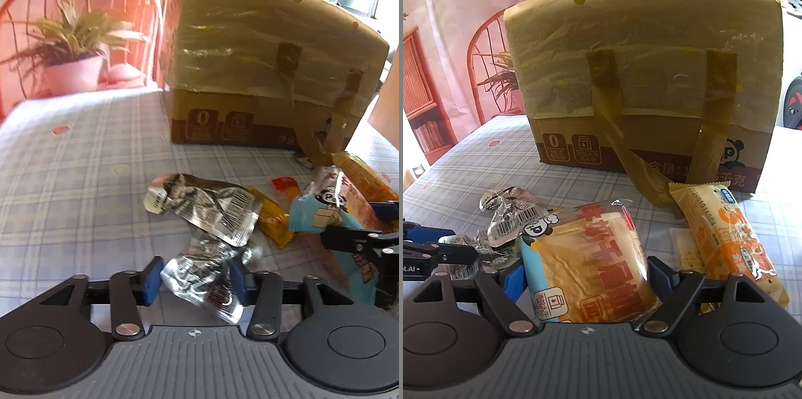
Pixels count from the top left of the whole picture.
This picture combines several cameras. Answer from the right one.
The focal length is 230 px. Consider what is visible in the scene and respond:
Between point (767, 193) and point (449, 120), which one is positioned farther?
point (449, 120)

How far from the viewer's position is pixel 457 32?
416 millimetres

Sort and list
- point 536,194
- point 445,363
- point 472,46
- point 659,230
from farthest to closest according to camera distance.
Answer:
1. point 472,46
2. point 536,194
3. point 659,230
4. point 445,363

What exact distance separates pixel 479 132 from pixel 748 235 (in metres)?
0.585

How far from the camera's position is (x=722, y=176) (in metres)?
0.227

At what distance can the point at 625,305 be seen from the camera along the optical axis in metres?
0.108

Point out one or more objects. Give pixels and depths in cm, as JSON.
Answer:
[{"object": "silver packets", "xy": [509, 215], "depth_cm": 22.0}, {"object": "orange cracker packet", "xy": [734, 236], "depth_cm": 13.3}, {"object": "small cracker pack", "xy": [687, 255], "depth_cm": 17.1}, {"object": "large taped cardboard box", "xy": [635, 92], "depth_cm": 20.2}]

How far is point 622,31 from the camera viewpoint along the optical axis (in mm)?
164

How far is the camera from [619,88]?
0.671 feet

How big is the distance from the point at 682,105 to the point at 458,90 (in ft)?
2.179

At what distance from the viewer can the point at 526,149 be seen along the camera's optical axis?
376mm

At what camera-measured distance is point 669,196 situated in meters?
0.203

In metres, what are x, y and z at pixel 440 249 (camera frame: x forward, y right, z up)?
(0.145, -0.126, -0.039)

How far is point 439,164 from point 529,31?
37.3cm

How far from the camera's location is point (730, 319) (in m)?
0.054

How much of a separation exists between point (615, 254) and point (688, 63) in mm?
169

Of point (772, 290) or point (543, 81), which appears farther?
point (543, 81)

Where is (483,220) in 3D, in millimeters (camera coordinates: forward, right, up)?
(253, -145, -25)
